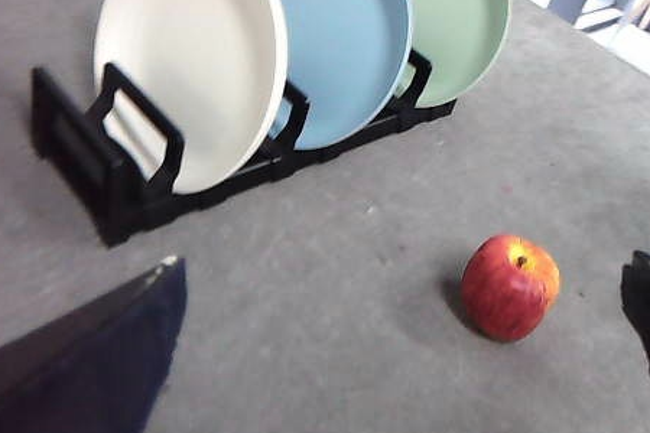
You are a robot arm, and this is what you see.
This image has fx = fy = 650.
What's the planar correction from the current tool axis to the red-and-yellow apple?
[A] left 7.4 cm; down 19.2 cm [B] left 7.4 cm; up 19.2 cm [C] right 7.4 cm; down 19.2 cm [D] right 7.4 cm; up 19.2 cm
C

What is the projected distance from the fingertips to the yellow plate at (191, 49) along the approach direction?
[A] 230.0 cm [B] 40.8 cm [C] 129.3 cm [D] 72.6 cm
B

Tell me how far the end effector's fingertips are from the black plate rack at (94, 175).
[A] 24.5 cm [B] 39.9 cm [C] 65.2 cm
B

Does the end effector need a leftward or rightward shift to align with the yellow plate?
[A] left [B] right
A

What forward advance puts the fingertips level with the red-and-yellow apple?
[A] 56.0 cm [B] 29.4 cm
B

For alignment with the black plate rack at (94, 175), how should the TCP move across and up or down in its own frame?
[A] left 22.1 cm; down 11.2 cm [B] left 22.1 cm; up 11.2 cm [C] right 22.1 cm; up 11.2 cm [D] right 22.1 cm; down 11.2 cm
A

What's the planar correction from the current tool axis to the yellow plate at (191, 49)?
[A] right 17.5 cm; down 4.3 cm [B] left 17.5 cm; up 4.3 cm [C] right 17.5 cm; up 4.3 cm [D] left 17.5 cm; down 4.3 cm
D

